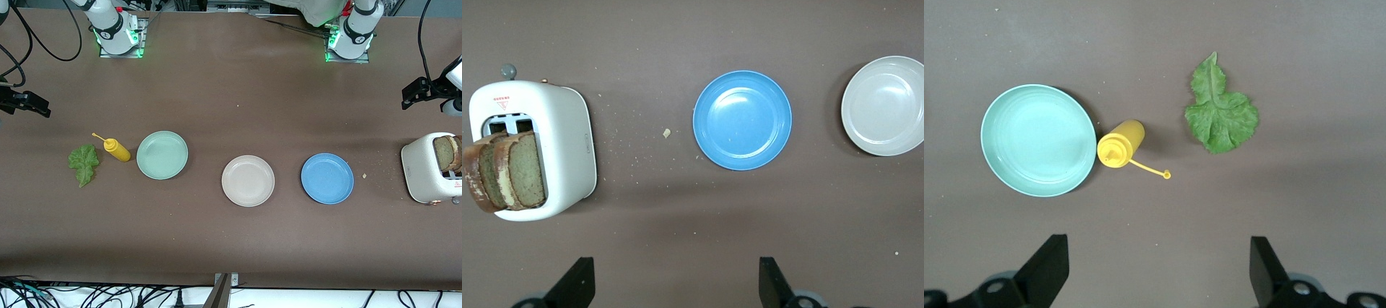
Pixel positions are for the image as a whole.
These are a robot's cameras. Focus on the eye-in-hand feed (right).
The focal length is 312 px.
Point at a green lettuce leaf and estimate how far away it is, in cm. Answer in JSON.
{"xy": [1220, 108], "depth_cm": 53.1}
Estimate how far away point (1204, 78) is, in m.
0.525
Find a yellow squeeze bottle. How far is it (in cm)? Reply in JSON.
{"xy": [1120, 144], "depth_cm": 40.3}
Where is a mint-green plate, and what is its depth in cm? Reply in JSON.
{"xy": [1038, 140], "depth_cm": 54.8}
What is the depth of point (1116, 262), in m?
0.602
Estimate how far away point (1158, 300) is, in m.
0.618
